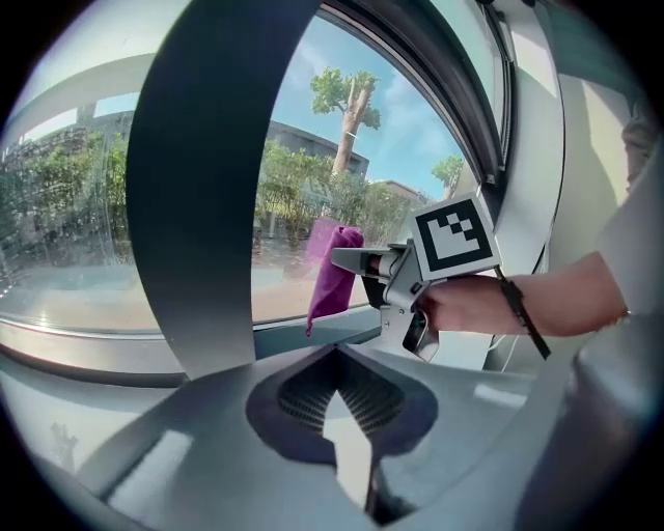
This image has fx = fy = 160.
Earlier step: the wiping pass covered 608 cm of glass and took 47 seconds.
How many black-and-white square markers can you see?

There is one black-and-white square marker.

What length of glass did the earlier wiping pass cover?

608 cm

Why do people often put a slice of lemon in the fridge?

People often do it to help reduce unpleasant smells.

checking depth order, the spot at (317, 289) or the spot at (245, 176) nearer the camera?

the spot at (245, 176)

In this picture, how far from the camera is the spot at (431, 214)?

0.114 m

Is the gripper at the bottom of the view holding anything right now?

No, the gripper at the bottom of the view doesn't appear to be holding anything.

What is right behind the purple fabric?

A glass window is right behind the purple fabric.

When you look at this picture and think about how far things are from the camera, which would you say is nearer, the cloth at (333, 271) or the spot at (415, 240)?

the spot at (415, 240)

